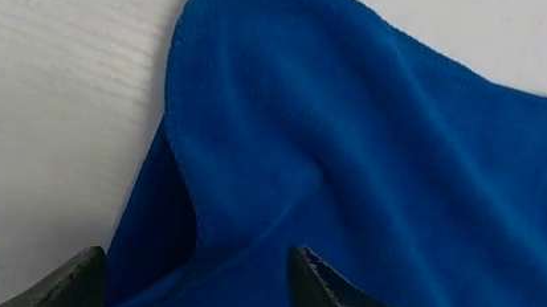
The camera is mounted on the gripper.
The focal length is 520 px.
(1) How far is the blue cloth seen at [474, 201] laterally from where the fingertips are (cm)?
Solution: 11.8 right
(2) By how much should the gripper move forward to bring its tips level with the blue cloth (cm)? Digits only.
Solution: 5.8
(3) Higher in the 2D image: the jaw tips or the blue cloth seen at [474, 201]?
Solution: the blue cloth seen at [474, 201]
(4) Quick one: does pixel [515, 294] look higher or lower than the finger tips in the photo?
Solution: lower
